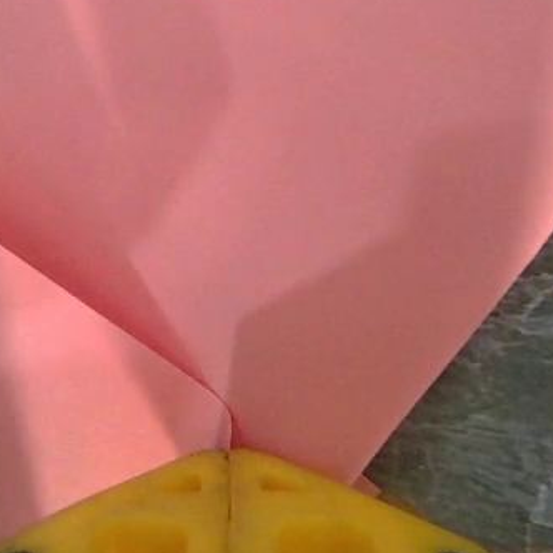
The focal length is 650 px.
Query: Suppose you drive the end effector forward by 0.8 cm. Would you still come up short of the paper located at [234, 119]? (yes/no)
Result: Yes.
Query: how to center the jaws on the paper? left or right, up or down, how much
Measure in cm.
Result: 0.1 cm to the left and 4.8 cm up.
